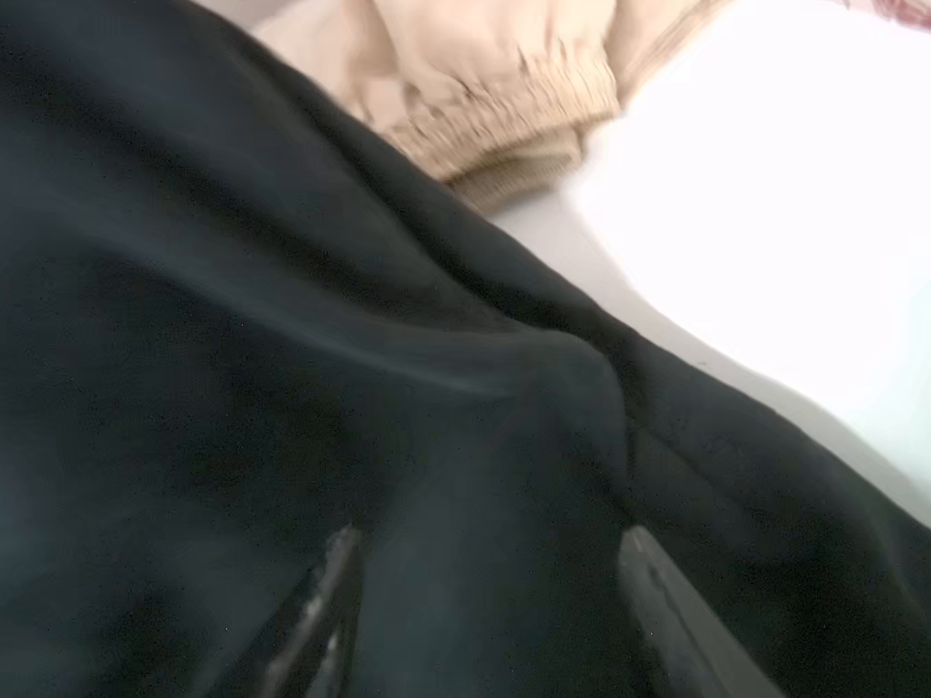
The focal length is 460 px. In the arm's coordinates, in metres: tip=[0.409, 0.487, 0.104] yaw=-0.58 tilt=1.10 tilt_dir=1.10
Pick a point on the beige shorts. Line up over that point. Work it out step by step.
Beige shorts: pixel (497, 27)
Going straight down, the gripper lands at: (541, 586)
Error right in the image ≈ 0.002 m
Error up in the image ≈ 0.264 m
Image right, in the arm's axes = (cos(yaw), sin(yaw)) = (cos(-0.58), sin(-0.58)) = (0.836, -0.548)
Image up, in the arm's axes = (-sin(yaw), cos(yaw)) = (0.548, 0.836)
Move = error right * image right + error up * image up = 0.002 * (0.836, -0.548) + 0.264 * (0.548, 0.836) = (0.146, 0.220) m
New position = tip + move = (0.409, 0.487) + (0.146, 0.220) = (0.555, 0.707) m
Distance to move = sqrt(0.146^2 + 0.220^2) = 0.264 m
Lined up to begin with (within 0.02 m)? 0.264 >= 0.02, so no
